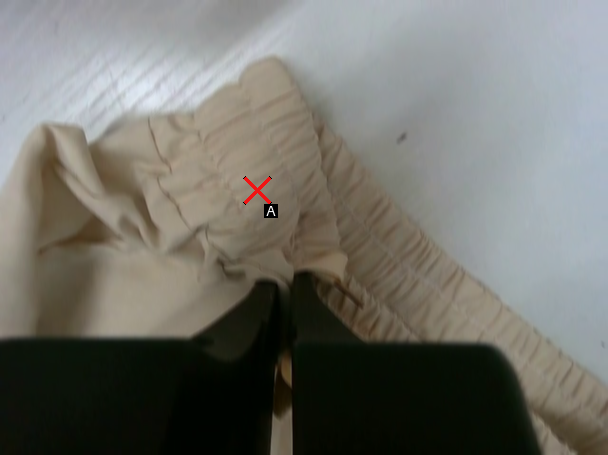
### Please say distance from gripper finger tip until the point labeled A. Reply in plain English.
The Euclidean distance from the gripper fingertips to the point labeled A is 4.2 cm.

